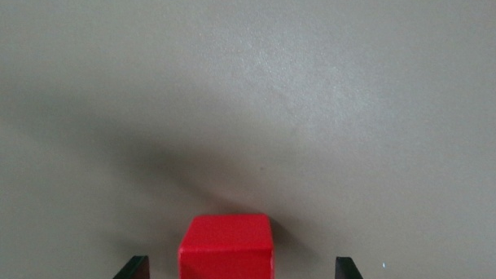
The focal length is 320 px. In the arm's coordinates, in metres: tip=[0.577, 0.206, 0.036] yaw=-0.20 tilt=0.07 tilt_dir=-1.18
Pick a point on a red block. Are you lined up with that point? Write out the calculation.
Red block: pixel (226, 274)
Going straight down, the gripper lands at: (243, 264)
Offset right in the picture ~ -0.008 m
Offset up in the picture ~ 0.004 m
Picture right, in the arm's axes = (cos(yaw), sin(yaw)) = (cos(-0.20), sin(-0.20)) = (0.980, -0.199)
Picture up, in the arm's axes = (-sin(yaw), cos(yaw)) = (0.199, 0.980)
Move = offset right * picture right + offset up * picture up = -0.008 * (0.980, -0.199) + 0.004 * (0.199, 0.980) = (-0.007, 0.006) m
New position = tip + move = (0.577, 0.206) + (-0.007, 0.006) = (0.570, 0.212) m
Length of the move = sqrt((-0.007)**2 + 0.006**2) = 0.009 m
Lined up (within 0.02 m)? 0.009 < 0.02, so yes
